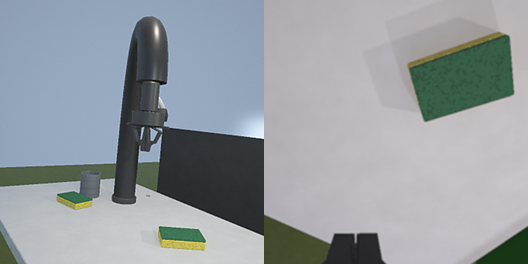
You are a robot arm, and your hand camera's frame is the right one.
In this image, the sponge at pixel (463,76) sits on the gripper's right.
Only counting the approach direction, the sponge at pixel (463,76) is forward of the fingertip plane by 19.7 cm.
